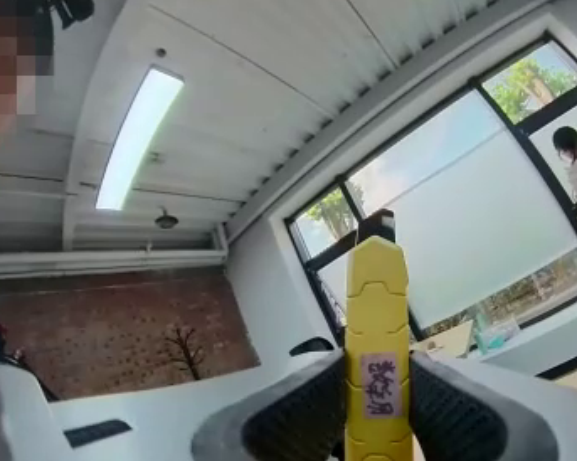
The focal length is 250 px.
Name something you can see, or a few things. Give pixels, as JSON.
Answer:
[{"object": "utility knife", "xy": [379, 401]}]

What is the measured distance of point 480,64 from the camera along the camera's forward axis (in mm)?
1663

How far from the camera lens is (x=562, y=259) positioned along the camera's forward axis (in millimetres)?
1349

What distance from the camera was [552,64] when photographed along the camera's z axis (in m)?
1.30

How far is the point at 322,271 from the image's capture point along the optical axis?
3.15 m

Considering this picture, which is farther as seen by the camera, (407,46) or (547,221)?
(407,46)

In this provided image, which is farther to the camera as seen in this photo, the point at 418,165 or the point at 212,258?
the point at 212,258

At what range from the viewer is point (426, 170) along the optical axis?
2248 mm

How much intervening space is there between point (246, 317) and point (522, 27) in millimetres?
4610

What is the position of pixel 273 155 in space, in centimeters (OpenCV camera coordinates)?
(-18.2, -80.1, 278.7)

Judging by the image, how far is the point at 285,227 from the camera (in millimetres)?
3408

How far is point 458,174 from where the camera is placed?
6.625 feet

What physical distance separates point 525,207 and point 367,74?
189.5 centimetres

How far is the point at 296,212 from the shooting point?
338.7 cm

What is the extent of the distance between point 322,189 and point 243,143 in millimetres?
1079

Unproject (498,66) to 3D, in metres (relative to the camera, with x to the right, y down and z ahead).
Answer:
(1.879, -1.643, 1.639)

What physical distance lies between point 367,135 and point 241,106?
1.20m

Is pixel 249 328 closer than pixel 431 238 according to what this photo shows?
No
